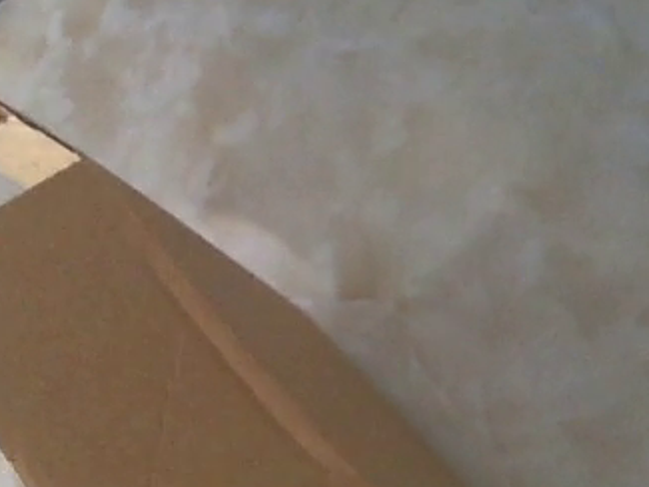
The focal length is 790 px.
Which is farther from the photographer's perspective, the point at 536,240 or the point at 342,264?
the point at 342,264

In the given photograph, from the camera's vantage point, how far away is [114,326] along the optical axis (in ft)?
0.51

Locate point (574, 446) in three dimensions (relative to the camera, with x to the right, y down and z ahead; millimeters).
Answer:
(84, 69, 267)

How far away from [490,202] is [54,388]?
201 mm

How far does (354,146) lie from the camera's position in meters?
0.34

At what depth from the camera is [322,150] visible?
0.35 m

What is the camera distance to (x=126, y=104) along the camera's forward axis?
425mm

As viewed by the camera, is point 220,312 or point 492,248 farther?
point 492,248

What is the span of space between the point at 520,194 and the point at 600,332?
2.35 inches

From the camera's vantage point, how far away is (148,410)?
0.472ft

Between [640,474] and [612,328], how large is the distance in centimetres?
4.9

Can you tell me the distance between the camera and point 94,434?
0.463ft

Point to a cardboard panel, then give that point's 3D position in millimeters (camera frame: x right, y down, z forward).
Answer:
(270, 480), at (-10, 42, 137)

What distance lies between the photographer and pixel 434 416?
29.3cm

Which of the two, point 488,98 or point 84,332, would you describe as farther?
point 488,98

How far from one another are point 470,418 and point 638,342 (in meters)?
0.06

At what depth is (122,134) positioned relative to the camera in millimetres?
419

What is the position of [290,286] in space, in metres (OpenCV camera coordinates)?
(-0.015, 0.019, 0.340)
